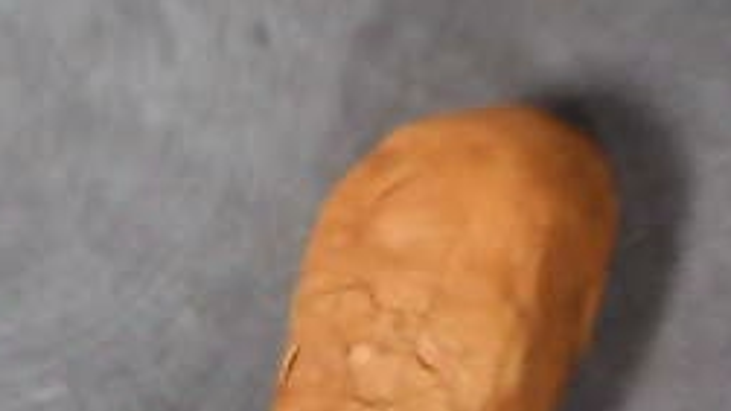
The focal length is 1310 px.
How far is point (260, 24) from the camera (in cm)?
30.9
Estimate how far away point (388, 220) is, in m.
0.240
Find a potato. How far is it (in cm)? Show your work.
Location: (458, 255)
Edges: (294, 288), (570, 373)
Size in the image = √((570 − 294)² + (373 − 288)²) = 289 px
True size ≈ 5.4 cm
Depth = focal length × true size ÷ size in the image = 1310 × 5.4 ÷ 289 = 24.5 cm
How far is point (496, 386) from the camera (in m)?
0.234
